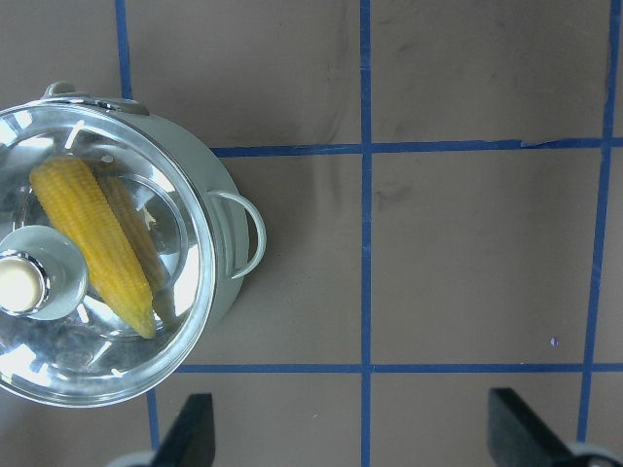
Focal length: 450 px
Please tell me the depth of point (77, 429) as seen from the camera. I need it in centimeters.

52.5 centimeters or so.

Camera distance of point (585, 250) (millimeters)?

It's roughly 460 millimeters from the lens.

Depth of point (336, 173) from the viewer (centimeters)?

46.0 centimeters or so.

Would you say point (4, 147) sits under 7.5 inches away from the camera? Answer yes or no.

no

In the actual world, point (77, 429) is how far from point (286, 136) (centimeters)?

Best guess: 41.9 centimeters.

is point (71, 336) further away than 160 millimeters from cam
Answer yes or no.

yes

